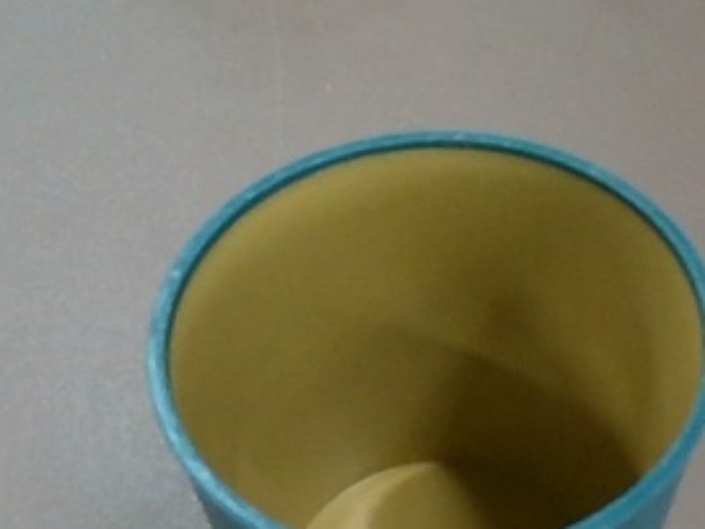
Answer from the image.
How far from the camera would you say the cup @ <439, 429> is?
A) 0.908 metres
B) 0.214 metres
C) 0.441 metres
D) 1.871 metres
B
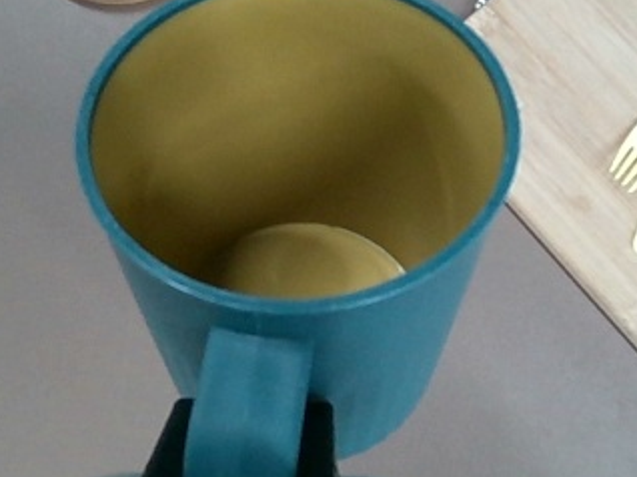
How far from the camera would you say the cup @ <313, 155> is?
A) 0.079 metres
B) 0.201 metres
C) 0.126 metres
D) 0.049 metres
B
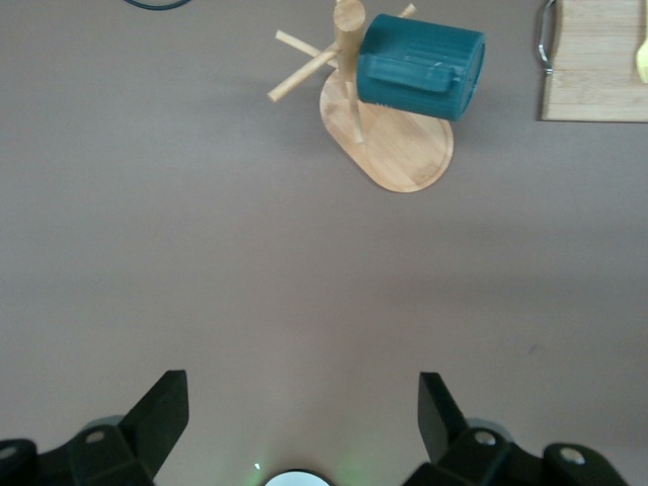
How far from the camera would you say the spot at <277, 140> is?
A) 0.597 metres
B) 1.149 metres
A
